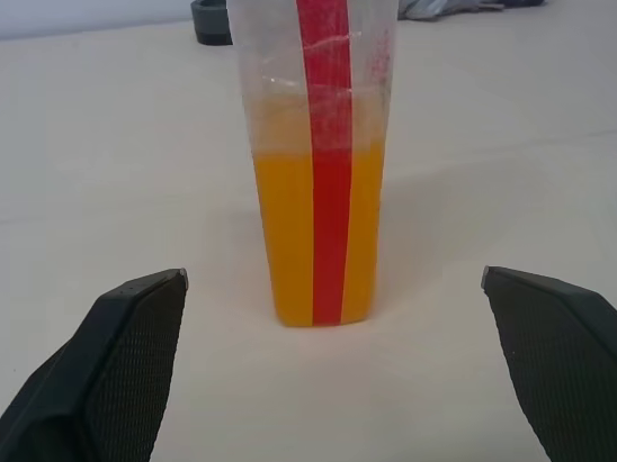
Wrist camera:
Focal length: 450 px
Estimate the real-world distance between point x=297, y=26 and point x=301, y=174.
4.5 centimetres

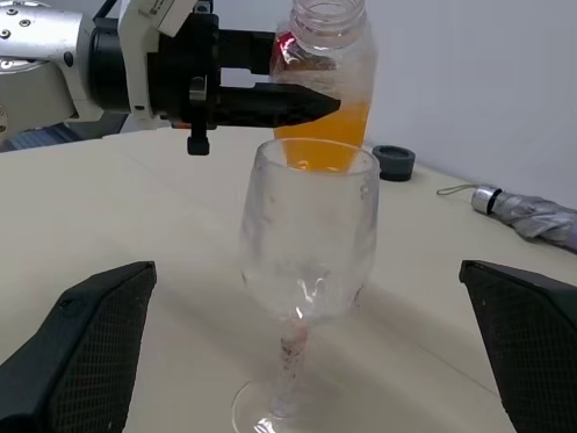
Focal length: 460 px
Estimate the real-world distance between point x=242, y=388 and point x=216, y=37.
22.4 centimetres

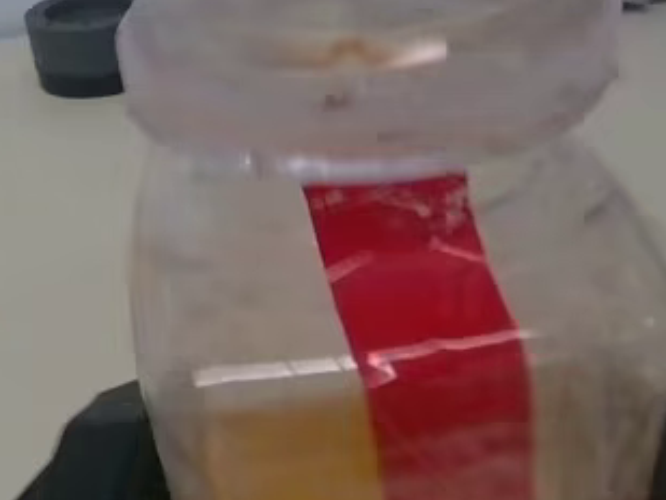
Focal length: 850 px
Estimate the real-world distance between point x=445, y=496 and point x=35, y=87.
45.0 centimetres

